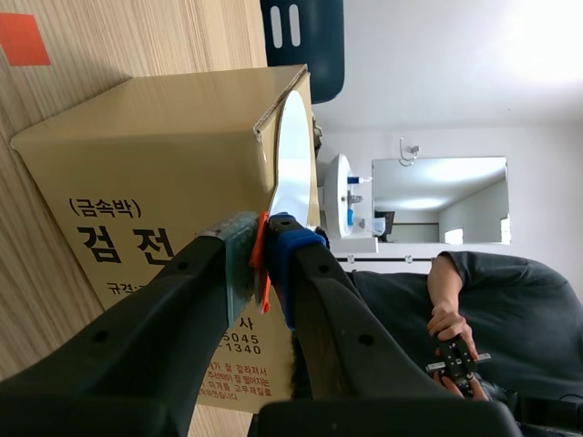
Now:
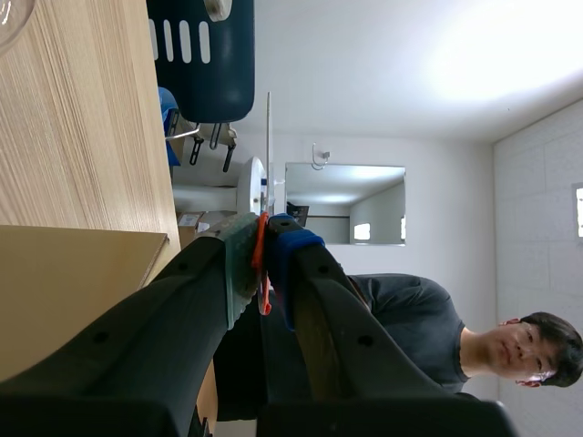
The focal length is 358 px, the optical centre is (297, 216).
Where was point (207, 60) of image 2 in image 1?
[297, 43]
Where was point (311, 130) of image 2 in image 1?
[398, 125]
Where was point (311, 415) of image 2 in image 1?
on the gripper
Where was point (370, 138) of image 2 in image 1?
[463, 130]
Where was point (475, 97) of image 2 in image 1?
out of view
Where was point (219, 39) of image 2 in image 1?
[309, 20]
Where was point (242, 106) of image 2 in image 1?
[332, 85]
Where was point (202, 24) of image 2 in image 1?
[292, 6]
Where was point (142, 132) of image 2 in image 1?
[250, 64]
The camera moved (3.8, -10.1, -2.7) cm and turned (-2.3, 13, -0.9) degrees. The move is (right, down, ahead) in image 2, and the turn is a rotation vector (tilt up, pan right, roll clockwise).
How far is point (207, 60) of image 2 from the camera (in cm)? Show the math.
Match in image 1: (297, 43)
Lens distortion: small
Without the rotation = (297, 43) rotated by (2.3, -13, 0.9) degrees = (216, 19)
Shift in y = 19 - 60 = -41 px
Pixels from centre = 19 - 216 = -197 px
Depth = (focal length × move down - pixels from centre × move ahead) / shift = (358 × (-10.1) - (-197) × (-2.7)) / (-41) = (-3615.8 - 531.9) / (-41) = -4147.7 / (-41) = 101.2 cm
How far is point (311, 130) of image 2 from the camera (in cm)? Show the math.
Match in image 1: (398, 125)
Lens distortion: small
Without the rotation = (398, 125) rotated by (2.3, -13, 0.9) degrees = (316, 114)
Shift in y = 114 - 130 = -16 px
Pixels from centre = 114 - 216 = -102 px
Depth = (focal length × move down - pixels from centre × move ahead) / shift = (358 × (-10.1) - (-102) × (-2.7)) / (-16) = (-3615.8 - 275.4) / (-16) = -3891.2 / (-16) = 243.2 cm
